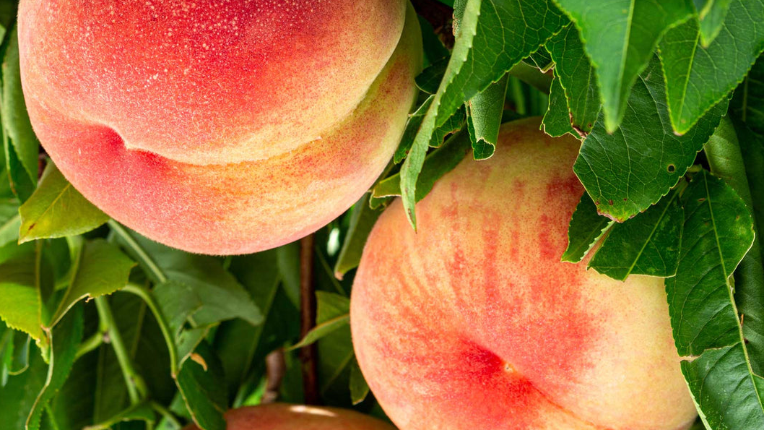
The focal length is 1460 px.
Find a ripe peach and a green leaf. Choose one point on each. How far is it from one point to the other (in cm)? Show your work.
Ripe peach: at (219, 44), depth: about 25.8 cm
Green leaf: at (709, 267), depth: about 27.1 cm
Gap across the image: about 9.9 cm
Depth gap = 27.1 - 25.8 = 1.3 cm
Total distance = sqrt(gap across the image^2 + depth gap^2) = sqrt(9.9^2 + 1.3^2) = 10.0 cm
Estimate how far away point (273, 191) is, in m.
0.28
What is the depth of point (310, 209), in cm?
28.8
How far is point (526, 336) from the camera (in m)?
0.29
